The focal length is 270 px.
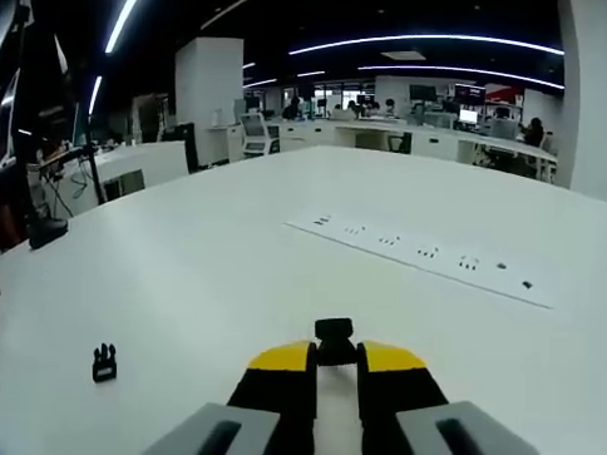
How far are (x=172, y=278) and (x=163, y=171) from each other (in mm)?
1961

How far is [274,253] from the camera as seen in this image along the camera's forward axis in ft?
0.878

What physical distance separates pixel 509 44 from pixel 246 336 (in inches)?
199.07

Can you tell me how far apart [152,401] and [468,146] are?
8.276 feet

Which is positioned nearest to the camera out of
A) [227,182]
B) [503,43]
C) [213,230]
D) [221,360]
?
[221,360]

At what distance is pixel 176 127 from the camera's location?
4.289 metres

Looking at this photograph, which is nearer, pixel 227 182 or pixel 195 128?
pixel 227 182

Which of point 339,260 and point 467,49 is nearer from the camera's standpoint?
point 339,260

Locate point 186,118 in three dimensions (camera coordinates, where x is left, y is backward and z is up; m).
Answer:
(2.254, -4.344, 2.021)

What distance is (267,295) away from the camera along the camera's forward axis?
208mm

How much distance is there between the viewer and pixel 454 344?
0.142m

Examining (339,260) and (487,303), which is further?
(339,260)

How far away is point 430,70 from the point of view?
4226 mm

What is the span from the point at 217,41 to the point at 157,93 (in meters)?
1.778

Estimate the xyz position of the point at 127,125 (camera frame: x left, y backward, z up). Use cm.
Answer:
(376.8, -436.6, 209.5)

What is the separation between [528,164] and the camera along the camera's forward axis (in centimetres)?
212.0

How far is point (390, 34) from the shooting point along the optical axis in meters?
3.529

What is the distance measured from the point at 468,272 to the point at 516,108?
5.430m

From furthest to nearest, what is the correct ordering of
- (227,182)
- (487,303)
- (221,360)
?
(227,182)
(487,303)
(221,360)

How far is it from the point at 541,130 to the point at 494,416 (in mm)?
4548

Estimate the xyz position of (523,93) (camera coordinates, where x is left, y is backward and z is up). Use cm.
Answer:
(-403.6, -322.5, 263.4)

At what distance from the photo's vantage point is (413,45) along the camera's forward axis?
379.9cm

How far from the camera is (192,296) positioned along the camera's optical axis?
0.682ft
